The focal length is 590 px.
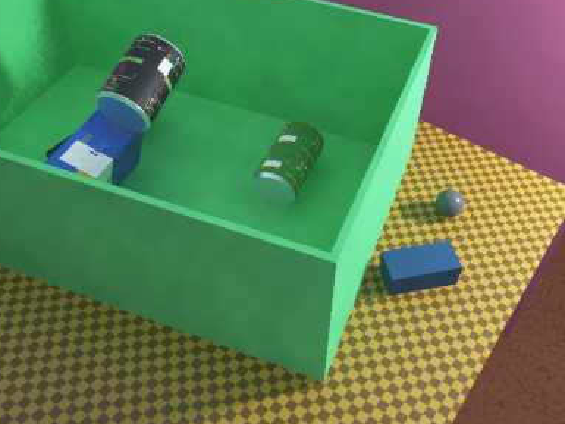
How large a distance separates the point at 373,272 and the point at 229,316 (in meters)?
0.213

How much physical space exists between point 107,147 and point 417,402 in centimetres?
48.7

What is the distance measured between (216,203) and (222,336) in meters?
0.219

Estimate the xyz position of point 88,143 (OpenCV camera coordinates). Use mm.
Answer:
(-243, -88, 772)

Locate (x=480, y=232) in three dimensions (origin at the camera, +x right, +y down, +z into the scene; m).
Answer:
(0.273, 0.028, 0.800)

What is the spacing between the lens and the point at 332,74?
0.848m

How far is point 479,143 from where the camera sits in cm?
134.7

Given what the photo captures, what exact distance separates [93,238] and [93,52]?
49.9 cm

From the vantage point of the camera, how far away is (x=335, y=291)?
0.539 m

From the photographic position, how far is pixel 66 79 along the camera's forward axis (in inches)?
40.11

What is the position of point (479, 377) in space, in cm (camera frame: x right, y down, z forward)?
(55.2, 46.5, 164.3)

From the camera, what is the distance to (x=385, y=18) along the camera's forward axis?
75.2cm

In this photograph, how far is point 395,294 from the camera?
2.404 feet

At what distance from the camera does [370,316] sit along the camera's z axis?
2.349 feet

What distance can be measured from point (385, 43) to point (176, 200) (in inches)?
14.01

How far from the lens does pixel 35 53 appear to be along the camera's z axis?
3.118 feet

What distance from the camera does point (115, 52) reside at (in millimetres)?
992
